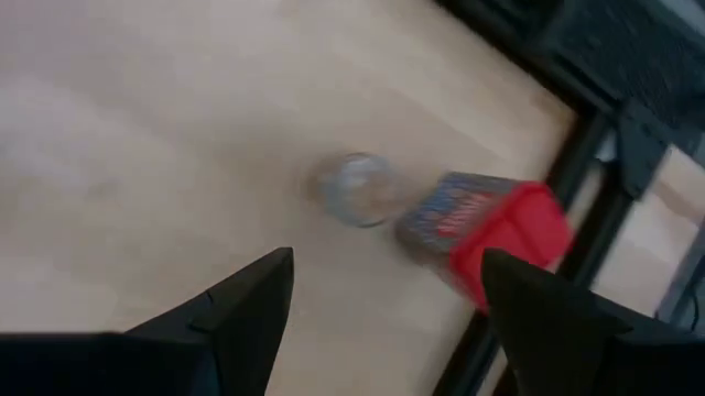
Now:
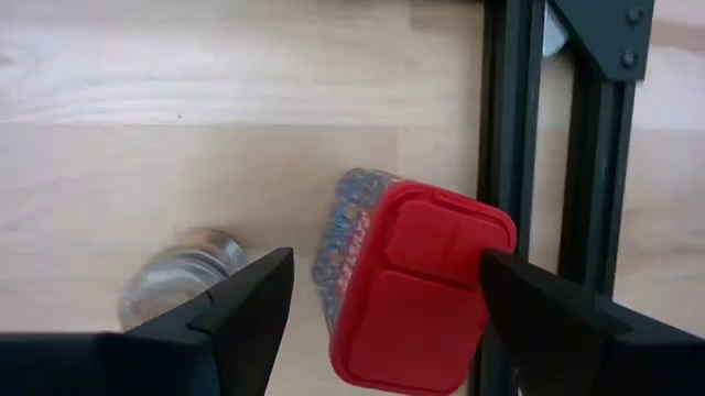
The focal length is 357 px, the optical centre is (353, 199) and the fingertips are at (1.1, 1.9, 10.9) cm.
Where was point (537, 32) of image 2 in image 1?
[602, 144]
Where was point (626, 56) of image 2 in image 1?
[639, 183]
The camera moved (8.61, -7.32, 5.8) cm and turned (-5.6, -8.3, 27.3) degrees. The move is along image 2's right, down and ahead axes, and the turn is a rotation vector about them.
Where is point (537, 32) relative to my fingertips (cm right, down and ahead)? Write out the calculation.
Match in image 1: (602, 144)
Lens distortion: small
Without the rotation = (602, 144) rotated by (5.6, 8.3, -27.3) degrees = (625, -40)
Shift in x = 625 − 537 = 88 px
Pixels from centre = 625 − 353 = 272 px
Depth = (focal length × move right − pixels from centre × move ahead) ÷ shift = (357 × 8.61 − 272 × 5.8) ÷ 88 = (3073.77 − 1577.6) ÷ 88 = 1496.17 ÷ 88 = 17.0 cm
Right of the camera = (x − centre x) × depth ÷ focal length = (537 − 353) × 17.0 ÷ 357 = 8.8 cm
Down from the camera = (y − centre y) × depth ÷ focal length = (32 − 199) × 17.0 ÷ 357 = -8.0 cm
From the fingertips = (right, down, depth) − fingertips = (8.8, -8.0, 17.0) − (1.1, 1.9, 10.9) = (7.7, -9.9, 6.1) cm
If I closed now, would that point be between the fingertips? no
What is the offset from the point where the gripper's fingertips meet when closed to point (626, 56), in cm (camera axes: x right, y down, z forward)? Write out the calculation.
Match in image 1: (639, 183)
Lens distortion: small
Without the rotation = (639, 183) rotated by (5.6, 8.3, -27.3) degrees = (687, -22)
Shift in y = -22 − 56 = -78 px
Pixels from centre = -22 − 199 = -221 px
Depth = (focal length × move down − pixels from centre × move ahead) ÷ shift = (357 × (-7.32) − (-221) × 5.8) ÷ (-78) = (-2613.24 − (-1281.8)) ÷ (-78) = -1331.44 ÷ (-78) = 17.1 cm
Right of the camera ≈ 13.2 cm
Down from the camera ≈ -7.0 cm
From the fingertips = (right, down, depth) − fingertips = (13.2, -7.0, 17.1) − (1.1, 1.9, 10.9) = (12.1, -8.9, 6.2) cm
If I closed now, would that point be between the fingertips? no
